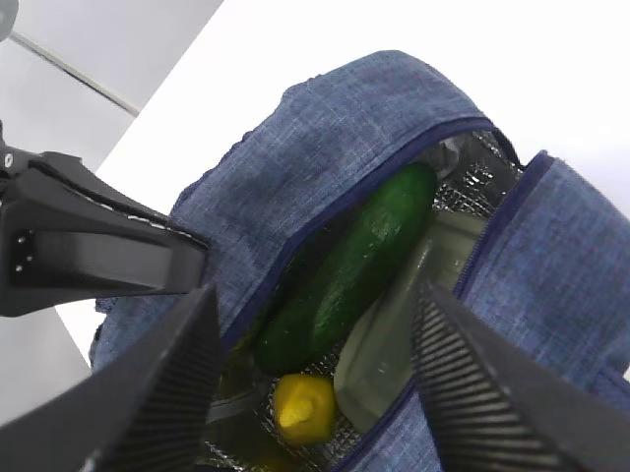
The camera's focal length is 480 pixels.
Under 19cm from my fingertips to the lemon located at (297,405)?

yes

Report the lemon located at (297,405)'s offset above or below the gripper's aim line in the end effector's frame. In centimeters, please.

10.7cm down

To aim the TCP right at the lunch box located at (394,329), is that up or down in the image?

down

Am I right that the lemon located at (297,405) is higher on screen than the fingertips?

no

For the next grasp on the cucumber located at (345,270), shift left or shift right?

right

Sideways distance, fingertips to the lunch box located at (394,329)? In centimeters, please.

3.9cm right

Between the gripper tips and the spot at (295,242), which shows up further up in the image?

the spot at (295,242)

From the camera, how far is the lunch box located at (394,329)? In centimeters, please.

approx. 22.2cm

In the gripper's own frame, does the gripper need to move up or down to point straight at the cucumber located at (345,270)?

down

